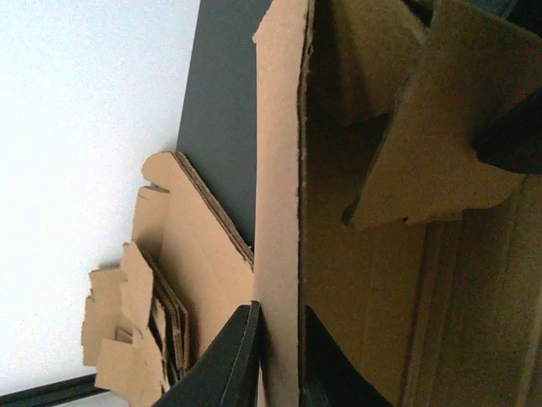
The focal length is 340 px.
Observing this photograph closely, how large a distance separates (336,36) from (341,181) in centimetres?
5.7

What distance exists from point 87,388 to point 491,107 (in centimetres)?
80.5

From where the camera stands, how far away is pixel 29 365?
1.950 feet

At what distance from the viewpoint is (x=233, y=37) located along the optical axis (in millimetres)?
332

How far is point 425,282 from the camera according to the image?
150mm

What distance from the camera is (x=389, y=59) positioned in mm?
78

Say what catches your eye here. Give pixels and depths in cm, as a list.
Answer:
- paper box [281, 212]: 7.5 cm

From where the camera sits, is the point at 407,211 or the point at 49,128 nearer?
the point at 407,211

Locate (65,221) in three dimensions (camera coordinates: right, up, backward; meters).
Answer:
(-0.302, -0.027, -0.493)

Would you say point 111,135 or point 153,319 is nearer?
point 153,319

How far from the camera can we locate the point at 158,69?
44.9 centimetres

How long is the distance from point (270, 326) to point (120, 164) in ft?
1.552

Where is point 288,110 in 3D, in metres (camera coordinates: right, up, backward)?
(0.004, 0.019, -0.071)

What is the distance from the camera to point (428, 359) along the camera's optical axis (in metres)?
0.151

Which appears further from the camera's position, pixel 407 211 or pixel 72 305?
pixel 72 305

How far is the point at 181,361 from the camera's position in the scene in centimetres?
34.7

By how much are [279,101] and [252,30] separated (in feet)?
0.856

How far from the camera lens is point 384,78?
0.082 metres
